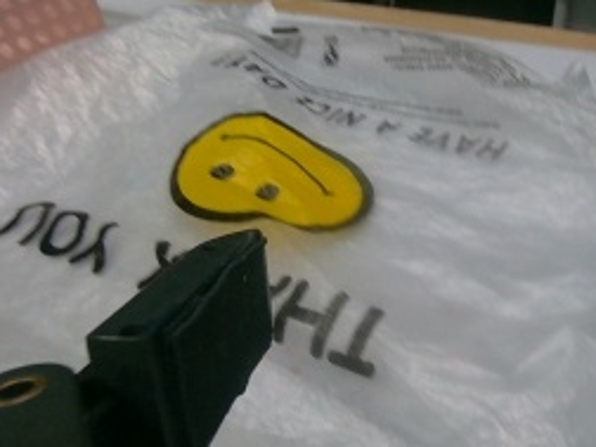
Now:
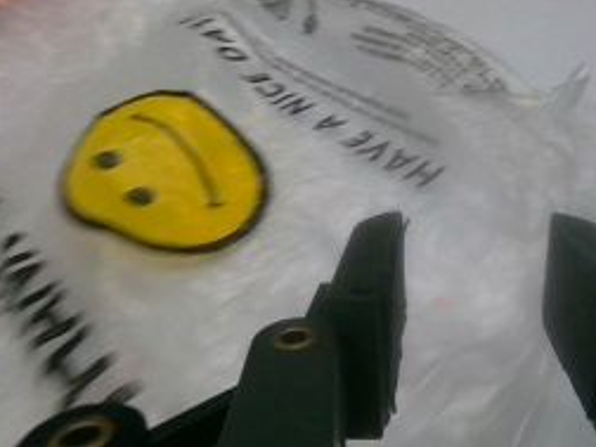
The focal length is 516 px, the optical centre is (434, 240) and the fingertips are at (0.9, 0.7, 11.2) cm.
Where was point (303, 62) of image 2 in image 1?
[336, 86]
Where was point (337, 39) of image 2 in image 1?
[364, 64]
